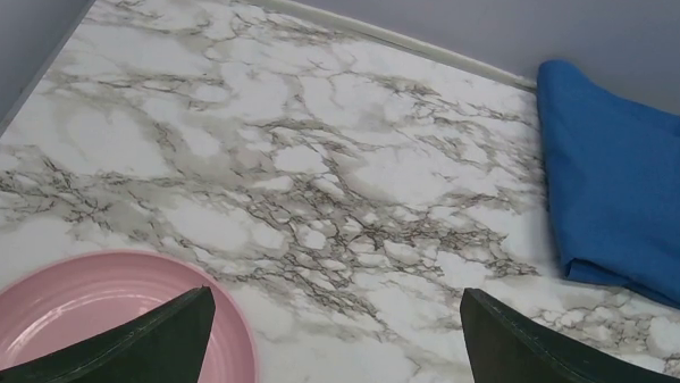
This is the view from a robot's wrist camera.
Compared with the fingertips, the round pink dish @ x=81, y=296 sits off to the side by 0.207 metres to the left.
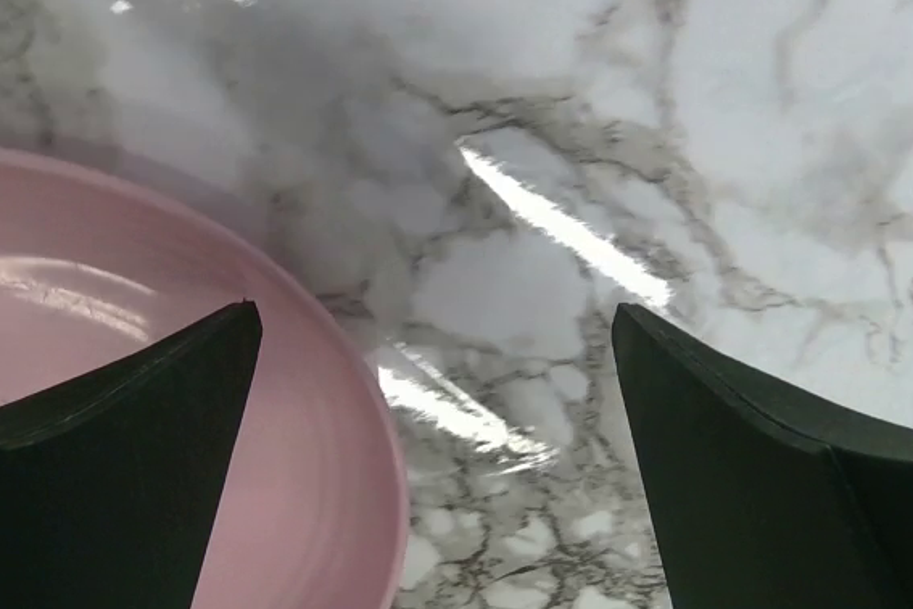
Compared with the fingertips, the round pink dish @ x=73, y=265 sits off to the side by 0.087 metres to the left.
